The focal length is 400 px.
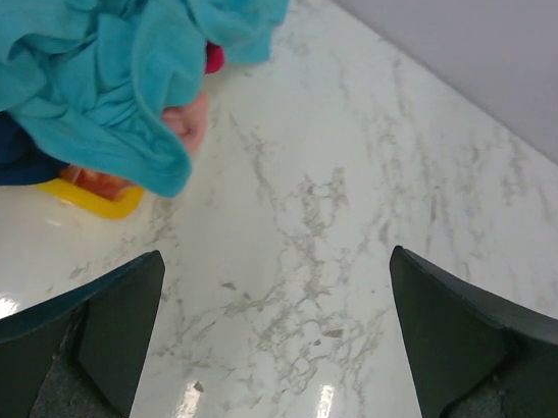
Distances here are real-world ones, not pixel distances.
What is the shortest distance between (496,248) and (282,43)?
0.41 meters

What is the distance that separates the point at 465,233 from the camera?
54.9cm

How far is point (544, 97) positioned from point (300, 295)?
0.47 m

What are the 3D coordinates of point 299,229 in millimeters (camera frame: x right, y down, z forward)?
(22, 22, 426)

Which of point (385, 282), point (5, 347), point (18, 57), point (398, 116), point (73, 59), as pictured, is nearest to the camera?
point (5, 347)

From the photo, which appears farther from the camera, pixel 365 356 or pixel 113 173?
pixel 365 356

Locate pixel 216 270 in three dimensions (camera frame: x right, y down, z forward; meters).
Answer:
(-0.058, 0.058, 0.376)

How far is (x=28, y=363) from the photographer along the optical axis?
0.228ft

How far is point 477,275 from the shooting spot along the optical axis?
21.32 inches

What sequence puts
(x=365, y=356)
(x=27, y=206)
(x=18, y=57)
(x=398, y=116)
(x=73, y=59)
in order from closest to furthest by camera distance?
(x=18, y=57), (x=73, y=59), (x=27, y=206), (x=365, y=356), (x=398, y=116)

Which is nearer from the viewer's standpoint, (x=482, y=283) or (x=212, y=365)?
(x=212, y=365)

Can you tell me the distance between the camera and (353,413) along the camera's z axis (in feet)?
1.34

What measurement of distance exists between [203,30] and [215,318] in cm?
24.2

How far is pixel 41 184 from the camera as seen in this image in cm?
26.8

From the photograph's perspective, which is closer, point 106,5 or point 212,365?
point 106,5

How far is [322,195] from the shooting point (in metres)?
0.45

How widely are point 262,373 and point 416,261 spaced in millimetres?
291

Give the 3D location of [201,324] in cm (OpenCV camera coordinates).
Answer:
(-7.0, 10.4, 35.9)

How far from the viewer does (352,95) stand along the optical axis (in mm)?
503

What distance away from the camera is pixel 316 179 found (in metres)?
0.45

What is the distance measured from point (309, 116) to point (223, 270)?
20.6cm

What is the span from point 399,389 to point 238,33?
1.309 ft

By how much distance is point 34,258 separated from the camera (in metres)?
0.31
